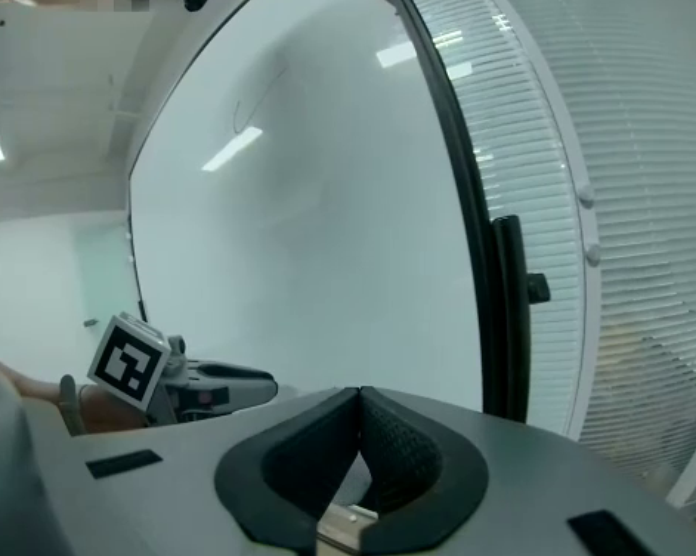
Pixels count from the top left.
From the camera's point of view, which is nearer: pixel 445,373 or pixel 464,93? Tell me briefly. I'd say pixel 445,373.
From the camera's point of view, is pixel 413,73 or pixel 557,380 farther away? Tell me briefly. Pixel 557,380, I'd say.
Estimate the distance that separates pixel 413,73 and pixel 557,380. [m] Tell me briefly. Looks like 0.535 m.
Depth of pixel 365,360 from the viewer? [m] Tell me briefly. Its depth is about 0.229 m.
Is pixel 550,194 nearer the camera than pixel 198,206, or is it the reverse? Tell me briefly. pixel 550,194
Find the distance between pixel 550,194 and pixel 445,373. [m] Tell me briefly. Looks like 0.336 m.
